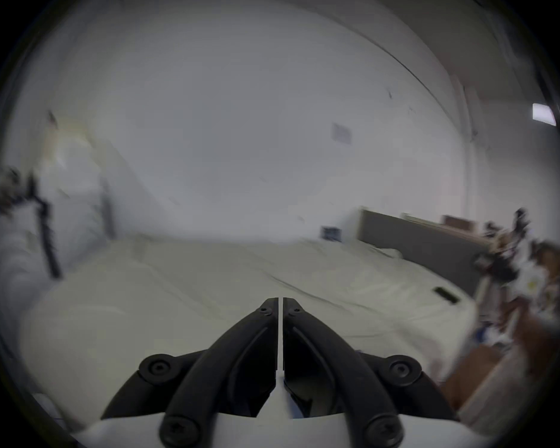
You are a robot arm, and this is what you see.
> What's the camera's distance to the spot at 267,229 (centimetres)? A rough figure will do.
133
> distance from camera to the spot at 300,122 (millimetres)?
1189
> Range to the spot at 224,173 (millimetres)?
1158
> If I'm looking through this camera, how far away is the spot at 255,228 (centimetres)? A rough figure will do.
131
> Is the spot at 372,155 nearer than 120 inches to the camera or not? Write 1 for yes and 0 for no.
1
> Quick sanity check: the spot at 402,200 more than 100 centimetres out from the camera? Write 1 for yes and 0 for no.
1
